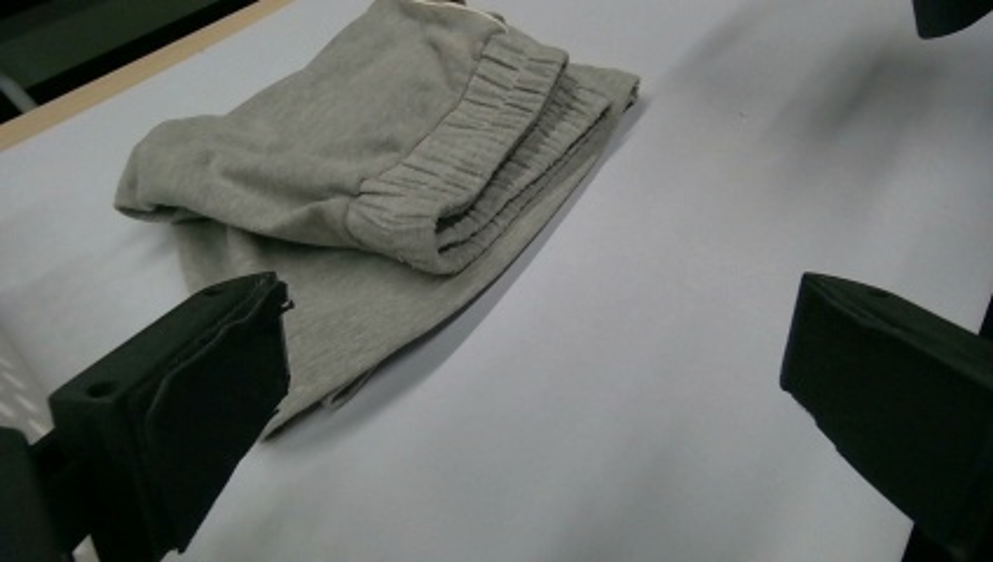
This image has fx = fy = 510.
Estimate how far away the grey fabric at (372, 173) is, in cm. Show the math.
Physical span: about 19.0 cm
Edges: (219, 279), (553, 50)
Span in pixels = sqrt((553 - 219)^2 + (279 - 50)^2) = 405 px
Depth = focal length * physical span / span in pixels = 510 * 19.0 / 405 = 23.9 cm
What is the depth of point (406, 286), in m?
0.206
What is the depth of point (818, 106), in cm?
27.1
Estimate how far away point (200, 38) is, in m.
0.433
